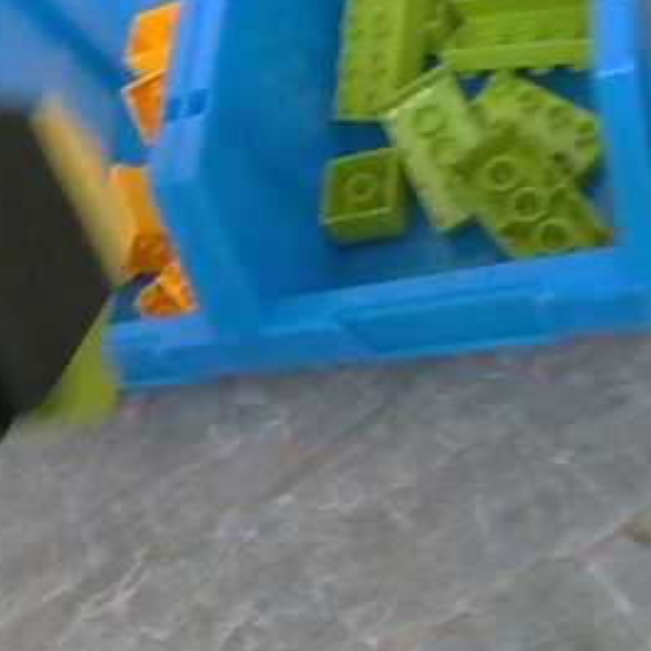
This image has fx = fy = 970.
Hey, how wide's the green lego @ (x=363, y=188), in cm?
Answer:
3.7 cm.
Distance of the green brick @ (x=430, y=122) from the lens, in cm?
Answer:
39.9 cm.
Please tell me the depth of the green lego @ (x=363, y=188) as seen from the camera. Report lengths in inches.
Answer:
16.1 in.
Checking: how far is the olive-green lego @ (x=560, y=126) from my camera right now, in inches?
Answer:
14.8 in.
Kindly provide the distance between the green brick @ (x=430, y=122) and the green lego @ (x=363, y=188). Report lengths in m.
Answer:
0.038 m.
